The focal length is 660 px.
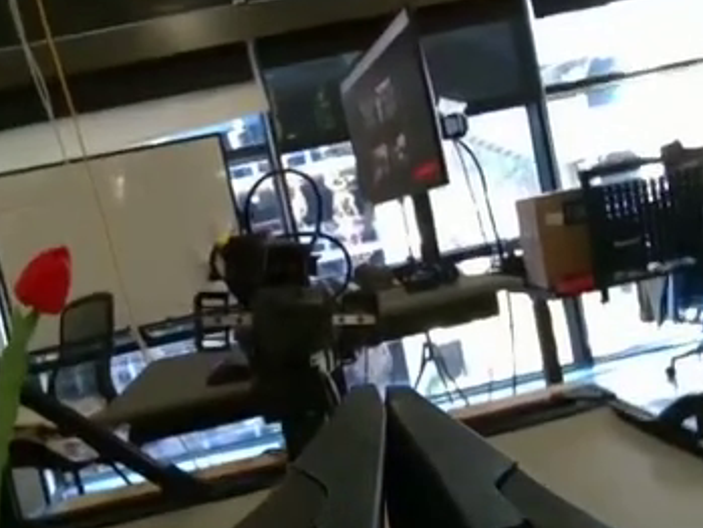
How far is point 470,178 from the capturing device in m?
3.698

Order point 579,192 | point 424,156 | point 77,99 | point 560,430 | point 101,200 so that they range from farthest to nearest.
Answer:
point 77,99, point 101,200, point 579,192, point 424,156, point 560,430

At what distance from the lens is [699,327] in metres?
3.595

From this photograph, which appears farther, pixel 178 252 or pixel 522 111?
pixel 522 111

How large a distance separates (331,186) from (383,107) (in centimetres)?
231.9

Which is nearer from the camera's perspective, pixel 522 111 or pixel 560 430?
pixel 560 430

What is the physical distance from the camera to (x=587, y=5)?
12.400 feet

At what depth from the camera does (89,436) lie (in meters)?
0.721

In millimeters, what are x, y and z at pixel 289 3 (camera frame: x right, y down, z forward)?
(-345, -1423, 3641)

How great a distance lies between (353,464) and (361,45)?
3.845 metres

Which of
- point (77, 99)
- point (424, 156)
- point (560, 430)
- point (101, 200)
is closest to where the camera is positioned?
point (560, 430)

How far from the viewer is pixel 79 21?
3485 mm

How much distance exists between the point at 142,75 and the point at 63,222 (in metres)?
0.960

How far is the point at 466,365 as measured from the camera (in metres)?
3.623

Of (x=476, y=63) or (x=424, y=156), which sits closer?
(x=424, y=156)

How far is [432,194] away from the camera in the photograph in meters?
1.244

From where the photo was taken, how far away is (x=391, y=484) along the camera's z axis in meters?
0.087

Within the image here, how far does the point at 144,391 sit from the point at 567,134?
3158 millimetres

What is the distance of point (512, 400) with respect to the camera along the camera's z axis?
88.5cm

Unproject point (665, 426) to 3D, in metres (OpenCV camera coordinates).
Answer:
(0.326, 0.169, 0.677)

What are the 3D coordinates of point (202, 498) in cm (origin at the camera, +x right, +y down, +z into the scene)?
(-17.2, 27.0, 73.2)

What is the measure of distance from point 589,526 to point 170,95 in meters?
3.773

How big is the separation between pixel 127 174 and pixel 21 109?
2.667ft
